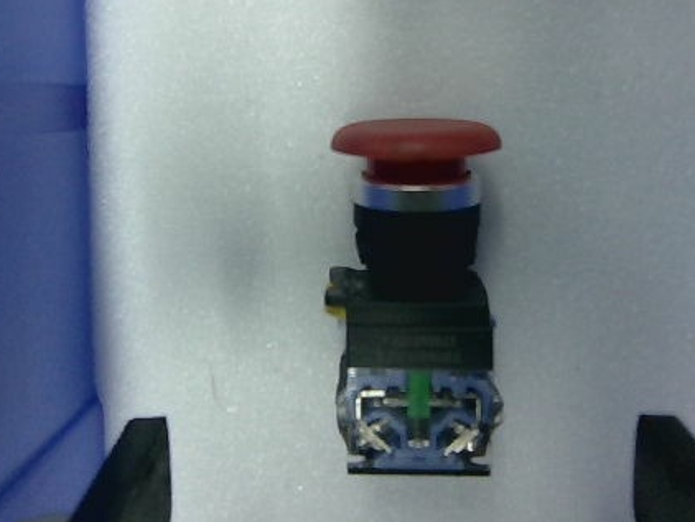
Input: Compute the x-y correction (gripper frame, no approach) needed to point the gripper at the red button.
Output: Left by 0.0 inches and up by 2.3 inches
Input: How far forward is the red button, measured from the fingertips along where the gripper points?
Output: 0.5 inches
